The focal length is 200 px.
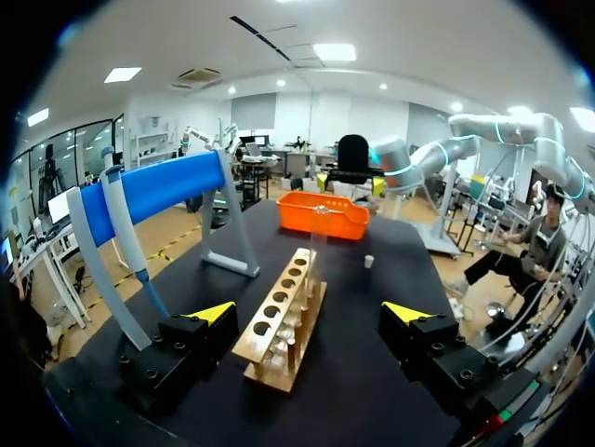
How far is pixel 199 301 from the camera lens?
33.5 centimetres

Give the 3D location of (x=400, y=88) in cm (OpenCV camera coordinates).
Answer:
(199.8, -311.0, 303.7)

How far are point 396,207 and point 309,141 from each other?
13.395 feet

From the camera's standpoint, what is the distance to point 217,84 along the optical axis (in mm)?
3207

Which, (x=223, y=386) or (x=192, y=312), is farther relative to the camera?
(x=192, y=312)

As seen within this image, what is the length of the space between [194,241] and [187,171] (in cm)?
203.8

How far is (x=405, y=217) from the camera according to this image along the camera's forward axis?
10.149 ft

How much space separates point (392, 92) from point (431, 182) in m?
2.51

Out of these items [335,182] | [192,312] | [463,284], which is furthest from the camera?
[335,182]

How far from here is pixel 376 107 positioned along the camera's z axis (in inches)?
164.45

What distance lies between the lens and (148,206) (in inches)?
7.62

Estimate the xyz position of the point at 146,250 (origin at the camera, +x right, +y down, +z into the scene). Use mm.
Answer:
(-1822, 203, 1690)

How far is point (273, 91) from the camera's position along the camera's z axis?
450.1cm

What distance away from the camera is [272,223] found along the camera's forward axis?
2.212 ft

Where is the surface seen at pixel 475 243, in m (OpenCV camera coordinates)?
(2.723, 0.169, 2.330)

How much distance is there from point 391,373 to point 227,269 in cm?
40.3

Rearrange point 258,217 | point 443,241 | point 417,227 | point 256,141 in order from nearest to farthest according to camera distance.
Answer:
point 258,217 → point 443,241 → point 417,227 → point 256,141

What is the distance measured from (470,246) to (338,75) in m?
3.94

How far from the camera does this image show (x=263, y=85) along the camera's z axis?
3.78 m

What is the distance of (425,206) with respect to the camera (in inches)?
152.04

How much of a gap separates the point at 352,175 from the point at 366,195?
279.6 cm

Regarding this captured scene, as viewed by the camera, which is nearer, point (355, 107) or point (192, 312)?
point (192, 312)

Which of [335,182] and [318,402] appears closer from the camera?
[318,402]
